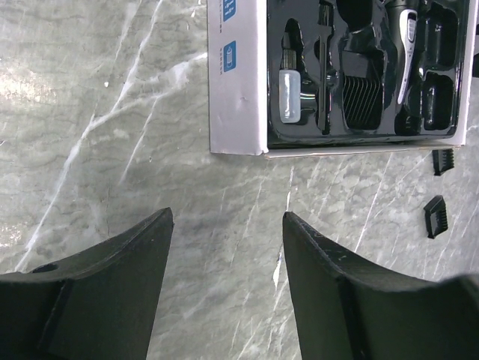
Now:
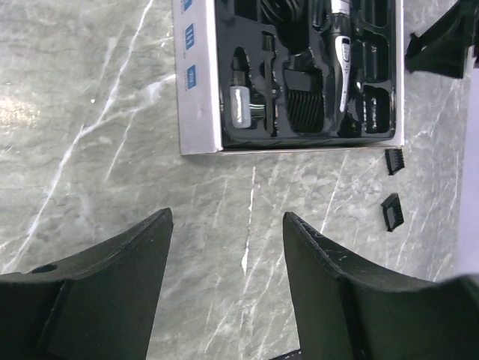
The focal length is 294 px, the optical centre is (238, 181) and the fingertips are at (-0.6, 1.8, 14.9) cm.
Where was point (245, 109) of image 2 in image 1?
[294, 99]
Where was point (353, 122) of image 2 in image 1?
[408, 116]
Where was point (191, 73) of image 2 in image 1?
[230, 52]
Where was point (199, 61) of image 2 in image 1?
[241, 37]
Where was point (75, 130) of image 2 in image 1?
[84, 120]
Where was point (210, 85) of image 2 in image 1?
[256, 68]
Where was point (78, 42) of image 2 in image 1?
[89, 7]
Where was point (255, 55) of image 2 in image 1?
[310, 31]
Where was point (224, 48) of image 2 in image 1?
[274, 19]
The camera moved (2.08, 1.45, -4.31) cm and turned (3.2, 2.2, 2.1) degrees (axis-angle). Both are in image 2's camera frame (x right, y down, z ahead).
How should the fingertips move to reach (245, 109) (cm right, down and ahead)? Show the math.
Match in image 1: (294, 99)
Lens distortion: small
Corrected for the turn = (294, 99) rotated by (-3.2, -2.2, -2.1) degrees = (279, 115)
Parallax in x = 279 − 245 = 34 px
Pixels from centre = 279 − 238 = 41 px
Depth = (focal length × move right − pixels from centre × move ahead) / parallax = (294 × 2.08 − 41 × (-4.31)) / 34 = (611.52 − (-176.71)) / 34 = 788.23 / 34 = 23.2 cm
Right of the camera = (x − centre x) × depth / focal length = (245 − 238) × 23.2 / 294 = 0.6 cm
Down from the camera = (y − centre y) × depth / focal length = (109 − 181) × 23.2 / 294 = -5.7 cm
From the fingertips = (right, down, depth) − fingertips = (0.6, -5.7, 23.2) − (-0.6, 1.8, 14.9) = (1.2, -7.5, 8.3) cm
Between the fingers? no
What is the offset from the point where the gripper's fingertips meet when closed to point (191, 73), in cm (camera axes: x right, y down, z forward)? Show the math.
Match in image 1: (230, 52)
Lens distortion: small
Corrected for the turn = (230, 52) rotated by (-3.2, -2.2, -2.1) degrees = (215, 71)
Parallax in x = 215 − 191 = 24 px
Pixels from centre = 215 − 238 = -23 px
Depth = (focal length × move right − pixels from centre × move ahead) / parallax = (294 × 2.08 − (-23) × (-4.31)) / 24 = (611.52 − 99.13) / 24 = 512.39 / 24 = 21.3 cm
Right of the camera = (x − centre x) × depth / focal length = (191 − 238) × 21.3 / 294 = -3.4 cm
Down from the camera = (y − centre y) × depth / focal length = (73 − 181) × 21.3 / 294 = -7.8 cm
From the fingertips = (right, down, depth) − fingertips = (-3.4, -7.8, 21.3) − (-0.6, 1.8, 14.9) = (-2.8, -9.6, 6.4) cm
Between the fingers? no
